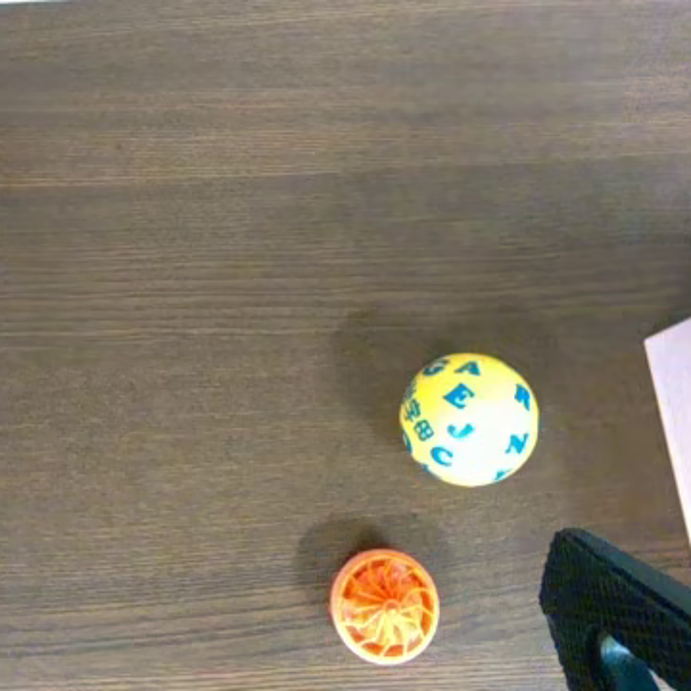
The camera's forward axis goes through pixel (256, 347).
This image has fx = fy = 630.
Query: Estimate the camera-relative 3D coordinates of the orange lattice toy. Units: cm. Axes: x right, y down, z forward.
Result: (6.0, 11.8, 30.0)
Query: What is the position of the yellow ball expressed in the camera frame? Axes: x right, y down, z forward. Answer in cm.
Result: (9.8, 3.0, 28.9)
